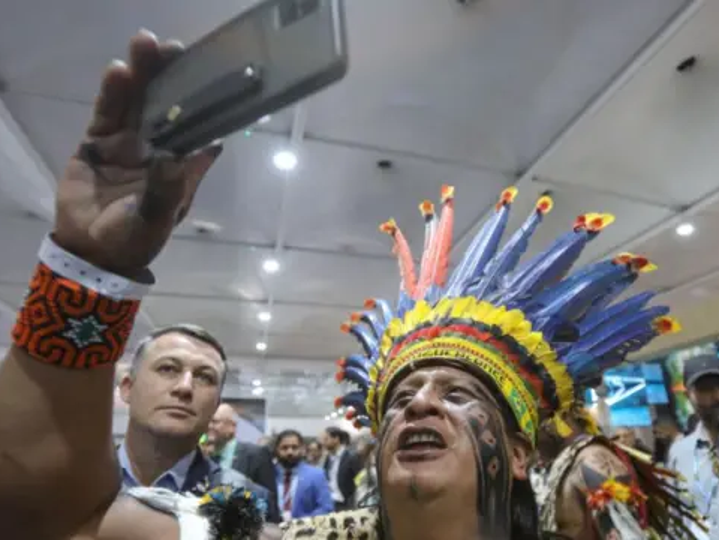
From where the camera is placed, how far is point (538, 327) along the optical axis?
1.51m

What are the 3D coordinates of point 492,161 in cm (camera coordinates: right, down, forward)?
(86, -70, 369)

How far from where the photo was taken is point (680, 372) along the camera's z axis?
7.37m

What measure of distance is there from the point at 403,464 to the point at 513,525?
13.1 inches

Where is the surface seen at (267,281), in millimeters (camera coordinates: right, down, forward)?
(-945, 116, 6090)

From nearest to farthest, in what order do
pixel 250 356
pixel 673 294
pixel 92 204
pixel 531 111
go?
pixel 92 204
pixel 531 111
pixel 673 294
pixel 250 356

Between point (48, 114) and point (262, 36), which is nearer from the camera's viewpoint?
point (262, 36)

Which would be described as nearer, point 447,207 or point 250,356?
point 447,207

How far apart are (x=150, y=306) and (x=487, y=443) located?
648 cm

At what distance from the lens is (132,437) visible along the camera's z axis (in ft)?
5.51

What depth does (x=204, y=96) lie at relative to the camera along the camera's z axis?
2.05ft

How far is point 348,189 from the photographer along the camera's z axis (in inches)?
162

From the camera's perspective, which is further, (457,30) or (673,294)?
(673,294)

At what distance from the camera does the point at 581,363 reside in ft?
5.17

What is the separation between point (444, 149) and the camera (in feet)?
11.7

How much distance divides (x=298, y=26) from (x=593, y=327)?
136cm

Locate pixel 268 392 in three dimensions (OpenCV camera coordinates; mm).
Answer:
(-1749, 2376, 11449)

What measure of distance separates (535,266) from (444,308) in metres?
0.30

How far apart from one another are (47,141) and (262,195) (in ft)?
4.37

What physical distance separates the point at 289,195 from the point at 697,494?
3095 mm

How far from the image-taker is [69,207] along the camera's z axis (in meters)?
0.72

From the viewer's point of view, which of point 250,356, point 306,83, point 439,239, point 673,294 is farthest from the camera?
point 250,356

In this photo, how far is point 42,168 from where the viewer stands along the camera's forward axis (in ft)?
12.6
